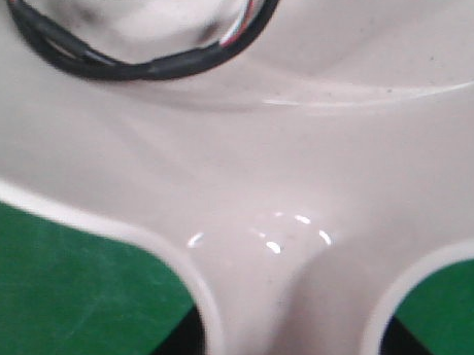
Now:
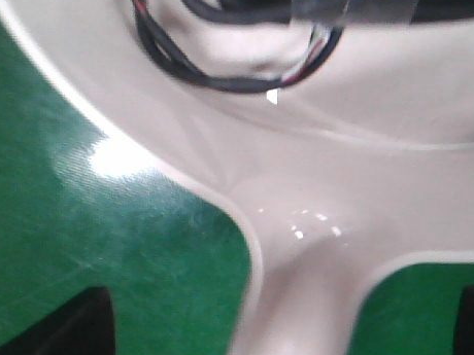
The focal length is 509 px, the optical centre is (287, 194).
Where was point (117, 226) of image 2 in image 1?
[104, 257]
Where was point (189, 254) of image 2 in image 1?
hidden
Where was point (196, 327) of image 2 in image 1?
hidden
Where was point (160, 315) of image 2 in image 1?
hidden
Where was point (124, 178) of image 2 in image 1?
hidden
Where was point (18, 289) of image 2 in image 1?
[35, 354]
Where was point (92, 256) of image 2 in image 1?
[92, 297]
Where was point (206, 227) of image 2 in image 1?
hidden
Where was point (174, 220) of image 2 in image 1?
hidden
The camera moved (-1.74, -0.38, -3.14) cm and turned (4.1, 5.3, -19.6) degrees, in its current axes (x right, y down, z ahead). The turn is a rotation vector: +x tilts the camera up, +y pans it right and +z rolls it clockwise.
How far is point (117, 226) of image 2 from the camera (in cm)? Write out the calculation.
Match in image 1: (104, 257)
Lens distortion: small
Without the rotation = (104, 257) rotated by (-4.1, -5.3, 19.6) degrees = (31, 220)
Disparity in x = 31 - 117 = -86 px
Pixels from centre = 31 - 287 = -256 px
Depth = (focal length × move right - pixels from centre × move ahead) / disparity = (509 × (-1.74) - (-256) × (-3.14)) / (-86) = (-885.66 - 803.84) / (-86) = -1689.5 / (-86) = 19.6 cm
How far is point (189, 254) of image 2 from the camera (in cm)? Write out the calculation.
Match in image 1: hidden, so can't triangulate
Estimated depth ≈ 19.6 cm
